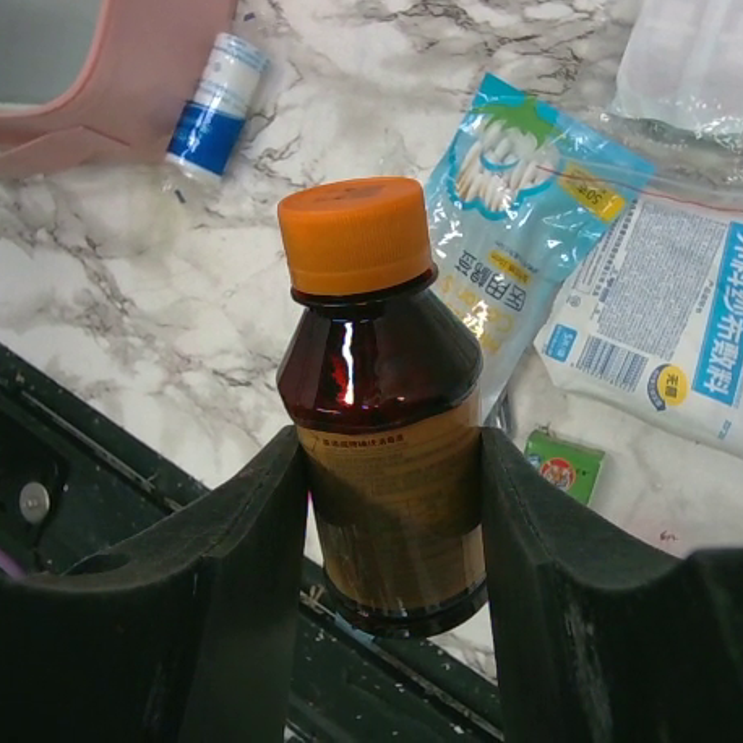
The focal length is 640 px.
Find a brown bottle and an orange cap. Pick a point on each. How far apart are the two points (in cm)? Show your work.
Brown bottle: at (382, 365), depth ≈ 11.9 cm
Orange cap: at (357, 239), depth ≈ 11.2 cm
Offset in the image plane ≈ 2.3 cm
Depth offset = 11.9 - 11.2 = 0.7 cm
Total distance = √(offset in the image plane² + depth offset²) = √(2.3² + 0.7²) = 2.4 cm
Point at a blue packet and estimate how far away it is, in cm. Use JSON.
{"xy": [529, 187], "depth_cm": 28.9}
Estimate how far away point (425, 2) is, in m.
0.344
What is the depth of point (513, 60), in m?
0.323
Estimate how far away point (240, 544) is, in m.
0.081
